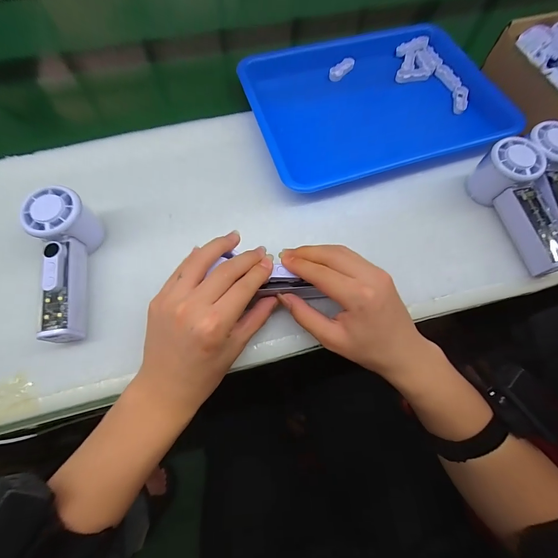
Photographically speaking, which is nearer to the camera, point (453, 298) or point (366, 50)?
point (453, 298)

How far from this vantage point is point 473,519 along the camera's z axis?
312 mm

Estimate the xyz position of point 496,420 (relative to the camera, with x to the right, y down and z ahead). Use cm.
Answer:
(20.2, 13.2, 28.3)

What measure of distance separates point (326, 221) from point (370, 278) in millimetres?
131

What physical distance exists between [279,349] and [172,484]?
0.810 metres

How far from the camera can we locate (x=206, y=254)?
0.265m

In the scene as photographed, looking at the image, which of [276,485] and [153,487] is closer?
[276,485]

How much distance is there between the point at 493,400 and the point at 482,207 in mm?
233

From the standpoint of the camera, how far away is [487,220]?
0.372 m

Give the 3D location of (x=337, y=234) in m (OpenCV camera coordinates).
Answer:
(0.070, -0.052, 0.360)

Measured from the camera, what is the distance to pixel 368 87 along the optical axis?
468 mm

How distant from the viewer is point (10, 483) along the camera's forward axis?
18.8 centimetres

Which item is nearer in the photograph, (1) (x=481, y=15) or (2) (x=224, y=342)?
(2) (x=224, y=342)

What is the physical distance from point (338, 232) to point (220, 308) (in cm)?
18.6

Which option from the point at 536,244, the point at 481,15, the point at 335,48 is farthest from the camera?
the point at 481,15

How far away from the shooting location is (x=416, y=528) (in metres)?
0.344

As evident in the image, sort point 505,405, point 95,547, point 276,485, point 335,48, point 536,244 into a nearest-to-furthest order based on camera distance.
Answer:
point 95,547, point 505,405, point 536,244, point 276,485, point 335,48

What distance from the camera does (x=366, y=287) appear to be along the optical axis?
0.252m

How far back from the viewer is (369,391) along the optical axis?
0.422 metres

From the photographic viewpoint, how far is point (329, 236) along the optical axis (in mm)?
361

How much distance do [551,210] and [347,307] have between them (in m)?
0.270

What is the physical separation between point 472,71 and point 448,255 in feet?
1.074

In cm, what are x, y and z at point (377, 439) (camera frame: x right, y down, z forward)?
(13.0, 21.1, 40.1)
